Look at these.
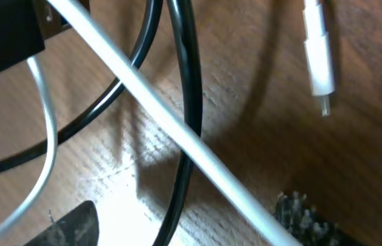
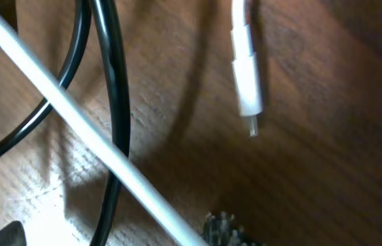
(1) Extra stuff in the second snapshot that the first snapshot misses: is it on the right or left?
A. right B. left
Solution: A. right
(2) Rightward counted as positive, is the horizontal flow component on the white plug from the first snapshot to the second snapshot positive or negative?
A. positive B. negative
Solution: B. negative
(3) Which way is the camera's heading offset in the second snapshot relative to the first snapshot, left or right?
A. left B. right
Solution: B. right
